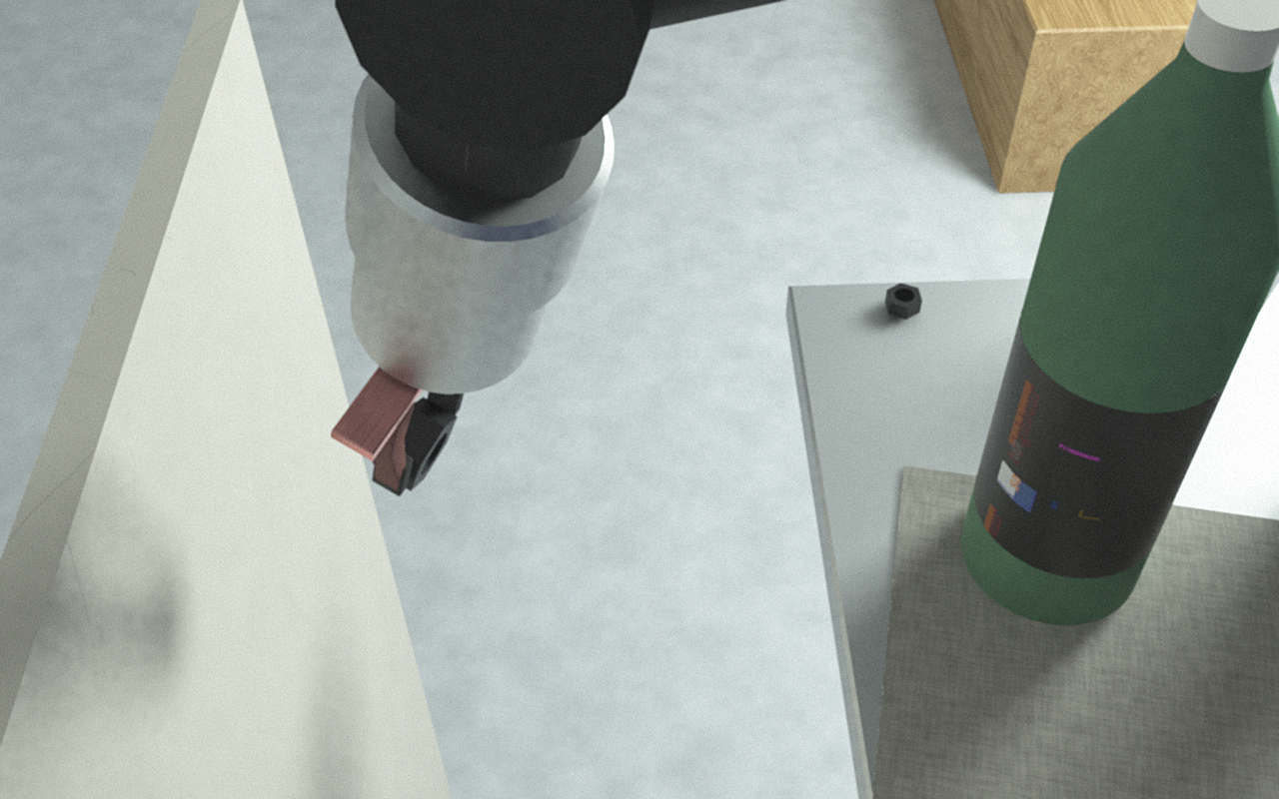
### depth from camera for the bottle at pixel (1131, 325)
Use a full sentence.
The bottle at pixel (1131, 325) sits 50.3 cm from the camera.

### Along the optical axis, what's the offset from point (1081, 465) to the nut at pixel (906, 296)? Use a full sentence.
The nut at pixel (906, 296) sits deeper in the scene than point (1081, 465), by 23.9 cm.

### Find the depth of point (338, 276). Use a full sentence.
Measured from the camera, point (338, 276) is 216.3 cm away.

